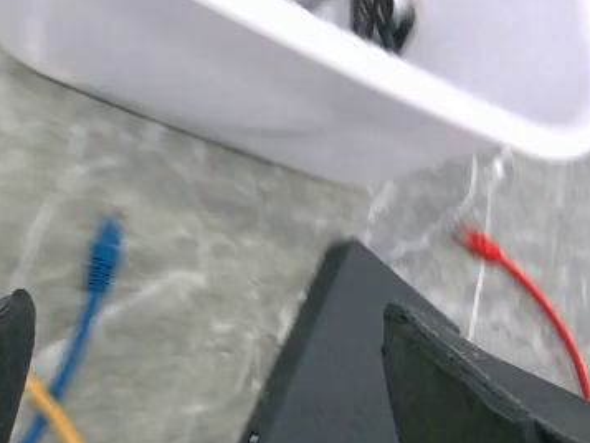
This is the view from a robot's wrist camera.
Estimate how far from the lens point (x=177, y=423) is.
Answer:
~31.7cm.
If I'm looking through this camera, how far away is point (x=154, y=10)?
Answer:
~23.9cm.
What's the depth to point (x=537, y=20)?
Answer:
~40.3cm.
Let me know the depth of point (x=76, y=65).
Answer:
~29.9cm.
